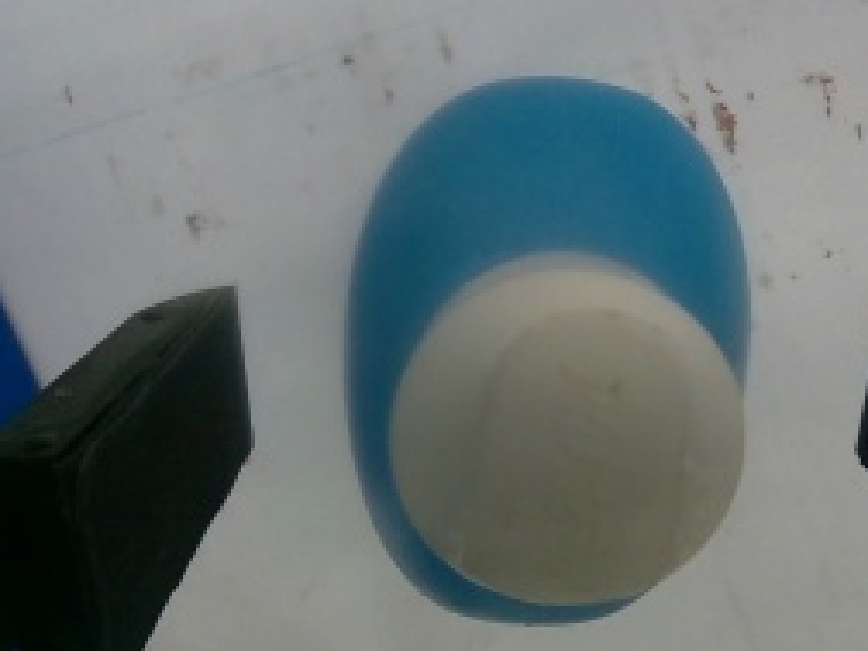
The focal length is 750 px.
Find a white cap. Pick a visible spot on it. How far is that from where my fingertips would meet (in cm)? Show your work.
Where the fingertips would meet: at (542, 326), depth: about 11.4 cm
White cap: at (566, 408), depth: about 6.2 cm
Forward = object depth - fingertip depth = 6.2 - 11.4 = -5.2 cm
Right of the fingertips: about -0.2 cm
Down from the fingertips: about 0.3 cm
Straight-line distance = sqrt(forward^2 + right^2 + down^2) = sqrt((-5.2)^2 + (-0.2)^2 + 0.3^2) = 5.2 cm
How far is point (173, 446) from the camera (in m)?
0.081
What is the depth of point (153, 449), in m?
0.076
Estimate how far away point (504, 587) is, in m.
0.070
